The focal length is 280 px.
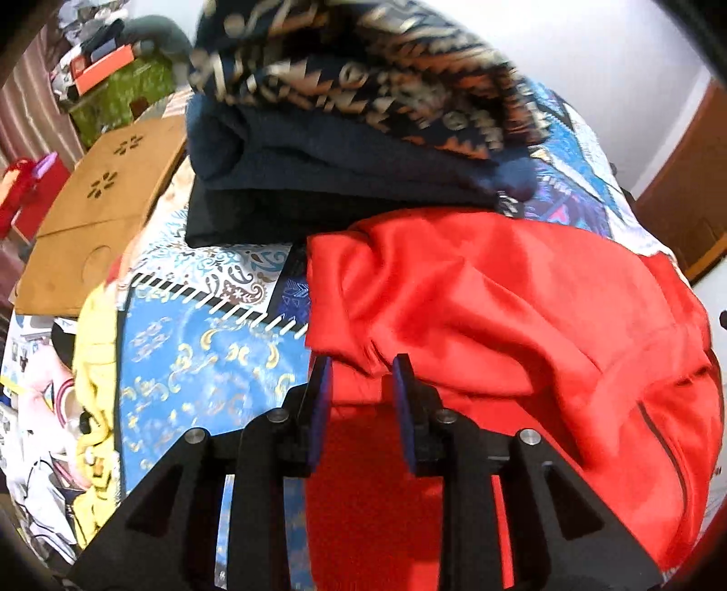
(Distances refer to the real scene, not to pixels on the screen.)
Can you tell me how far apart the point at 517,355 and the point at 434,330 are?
0.049 m

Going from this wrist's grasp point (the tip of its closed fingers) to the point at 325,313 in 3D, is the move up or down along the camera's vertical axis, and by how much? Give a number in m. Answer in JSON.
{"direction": "up", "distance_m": 0.024}

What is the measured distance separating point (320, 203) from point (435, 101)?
0.315ft

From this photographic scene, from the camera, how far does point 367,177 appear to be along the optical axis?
14.5 centimetres

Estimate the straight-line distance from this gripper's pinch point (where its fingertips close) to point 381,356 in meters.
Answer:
0.016

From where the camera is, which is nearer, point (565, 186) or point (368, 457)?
point (368, 457)

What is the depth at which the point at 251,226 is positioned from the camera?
0.604 feet

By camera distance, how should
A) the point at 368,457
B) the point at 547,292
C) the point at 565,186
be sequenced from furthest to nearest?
the point at 565,186 > the point at 547,292 > the point at 368,457

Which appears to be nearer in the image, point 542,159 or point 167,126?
point 542,159

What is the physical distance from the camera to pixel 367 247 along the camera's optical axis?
16.6 centimetres

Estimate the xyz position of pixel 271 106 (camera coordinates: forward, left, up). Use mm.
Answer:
(96, 40, 81)

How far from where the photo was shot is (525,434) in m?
0.064

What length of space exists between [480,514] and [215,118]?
166mm

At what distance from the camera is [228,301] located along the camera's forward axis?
17.3 centimetres

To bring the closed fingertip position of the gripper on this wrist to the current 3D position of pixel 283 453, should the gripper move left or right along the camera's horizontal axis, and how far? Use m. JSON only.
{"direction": "left", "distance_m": 0.022}

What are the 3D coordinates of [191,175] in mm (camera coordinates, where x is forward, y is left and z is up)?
(314, 244, 166)

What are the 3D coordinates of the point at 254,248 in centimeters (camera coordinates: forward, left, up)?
(19.5, 8.1, 3.3)

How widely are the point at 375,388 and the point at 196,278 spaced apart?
0.457 ft

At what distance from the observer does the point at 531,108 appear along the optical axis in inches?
5.31

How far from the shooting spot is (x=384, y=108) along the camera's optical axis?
4.17 inches

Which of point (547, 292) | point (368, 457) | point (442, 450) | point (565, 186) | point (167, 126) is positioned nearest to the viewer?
point (442, 450)

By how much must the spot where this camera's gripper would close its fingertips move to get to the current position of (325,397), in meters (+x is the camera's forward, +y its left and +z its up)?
(-0.031, 0.014, -0.005)

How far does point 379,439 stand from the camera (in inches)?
5.07

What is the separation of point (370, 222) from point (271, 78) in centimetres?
10.8

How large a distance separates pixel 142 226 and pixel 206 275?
269 millimetres

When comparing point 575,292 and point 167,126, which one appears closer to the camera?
point 575,292

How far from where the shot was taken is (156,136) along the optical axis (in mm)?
404
